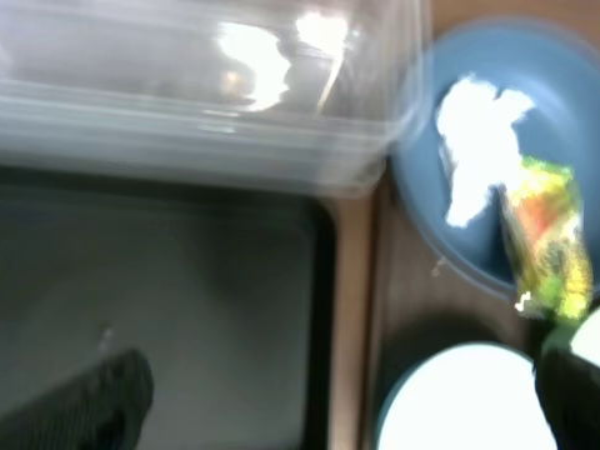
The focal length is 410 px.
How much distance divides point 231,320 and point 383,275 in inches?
4.21

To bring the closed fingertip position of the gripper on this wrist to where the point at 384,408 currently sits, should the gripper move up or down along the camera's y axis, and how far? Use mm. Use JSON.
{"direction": "down", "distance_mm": 84}

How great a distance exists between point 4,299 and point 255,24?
0.240 meters

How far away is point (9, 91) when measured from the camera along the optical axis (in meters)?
0.178

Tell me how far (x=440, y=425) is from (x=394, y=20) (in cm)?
25.4

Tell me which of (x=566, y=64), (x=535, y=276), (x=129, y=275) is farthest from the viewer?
(x=566, y=64)

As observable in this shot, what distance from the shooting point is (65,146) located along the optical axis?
23.1 centimetres

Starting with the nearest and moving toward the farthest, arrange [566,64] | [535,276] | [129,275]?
[535,276] → [129,275] → [566,64]

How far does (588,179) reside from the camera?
29.8 cm

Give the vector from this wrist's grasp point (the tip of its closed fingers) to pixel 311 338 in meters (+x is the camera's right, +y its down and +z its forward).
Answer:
(0.000, 0.040, 0.173)

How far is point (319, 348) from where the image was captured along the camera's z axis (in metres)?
0.265

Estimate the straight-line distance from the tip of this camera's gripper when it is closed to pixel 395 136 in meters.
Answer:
0.131

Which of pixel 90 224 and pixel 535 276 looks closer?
pixel 535 276

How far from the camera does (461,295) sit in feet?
0.941

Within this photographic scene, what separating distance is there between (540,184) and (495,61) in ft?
0.331

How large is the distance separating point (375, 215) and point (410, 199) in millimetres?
34

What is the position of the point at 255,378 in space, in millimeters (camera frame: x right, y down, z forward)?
(-27, 97, 261)

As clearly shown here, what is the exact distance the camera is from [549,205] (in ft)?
0.913

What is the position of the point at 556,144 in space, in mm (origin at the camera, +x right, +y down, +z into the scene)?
(211, -66, 312)

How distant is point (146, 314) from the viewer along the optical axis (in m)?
0.262

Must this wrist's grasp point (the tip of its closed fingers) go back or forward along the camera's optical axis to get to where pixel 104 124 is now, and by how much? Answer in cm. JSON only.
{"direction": "forward", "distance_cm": 10.3}

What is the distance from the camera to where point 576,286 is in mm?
237

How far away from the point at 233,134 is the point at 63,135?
0.092 metres

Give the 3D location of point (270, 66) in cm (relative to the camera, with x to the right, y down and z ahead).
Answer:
(-2.0, -11.3, 29.5)

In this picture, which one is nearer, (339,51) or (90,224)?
(90,224)

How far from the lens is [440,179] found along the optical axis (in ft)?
0.996

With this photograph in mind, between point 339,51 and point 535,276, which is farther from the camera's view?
point 339,51
